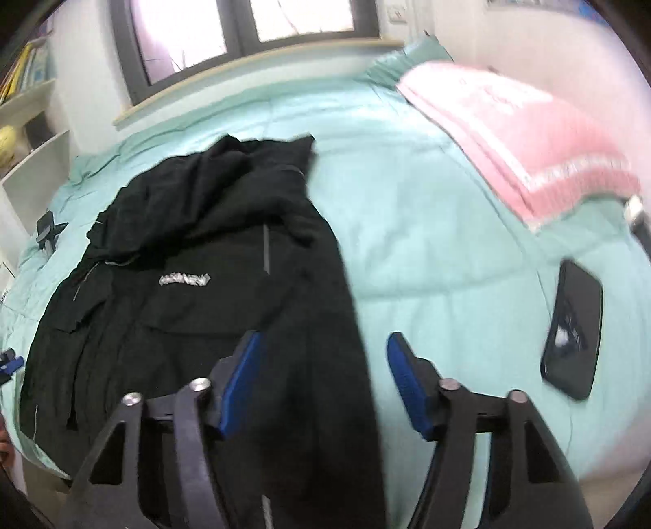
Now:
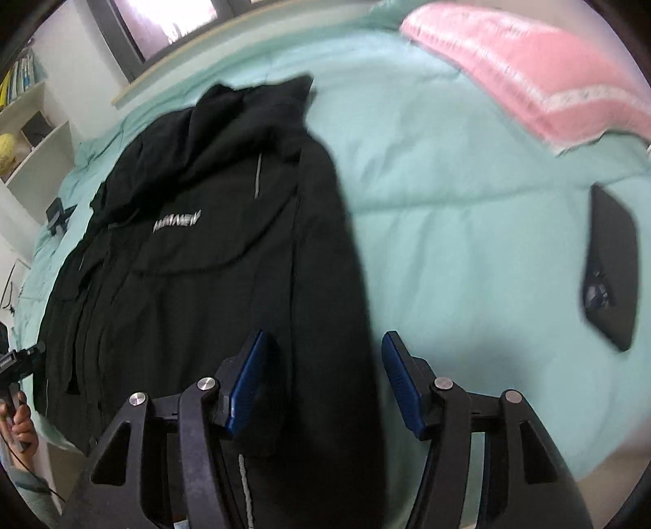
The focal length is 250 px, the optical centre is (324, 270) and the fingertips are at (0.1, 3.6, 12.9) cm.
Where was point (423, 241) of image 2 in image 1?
[414, 327]
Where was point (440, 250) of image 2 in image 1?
[427, 335]
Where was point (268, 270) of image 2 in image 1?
[282, 348]
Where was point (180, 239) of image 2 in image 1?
[190, 300]
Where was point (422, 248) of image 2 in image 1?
[413, 333]
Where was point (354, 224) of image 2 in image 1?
[357, 308]
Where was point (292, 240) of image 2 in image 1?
[305, 323]
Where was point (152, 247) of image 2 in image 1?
[161, 302]
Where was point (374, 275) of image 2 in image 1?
[374, 356]
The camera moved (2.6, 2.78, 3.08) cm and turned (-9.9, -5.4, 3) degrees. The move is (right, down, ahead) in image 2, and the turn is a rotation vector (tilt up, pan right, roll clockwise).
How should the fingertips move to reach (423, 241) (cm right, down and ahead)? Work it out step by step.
Same point in image 1: (414, 327)
Lens distortion: too large to triangulate
Depth ~ 15.2 cm
Right of the camera ~ 6.4 cm
Down from the camera ~ -1.9 cm
From the fingertips = (right, down, depth) - fingertips = (6.4, -1.9, 15.2) - (0.1, 3.6, 12.9) = (6.3, -5.5, 2.3) cm
Between the fingers? no
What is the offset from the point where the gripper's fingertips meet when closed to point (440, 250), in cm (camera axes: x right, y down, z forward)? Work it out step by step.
Same point in image 1: (427, 335)
Lens distortion: too large to triangulate
Depth ~ 14.6 cm
Right of the camera ~ 7.3 cm
Down from the camera ~ -1.3 cm
From the fingertips = (right, down, depth) - fingertips = (7.3, -1.3, 14.6) - (0.1, 3.6, 12.9) = (7.2, -4.9, 1.7) cm
Between the fingers? no
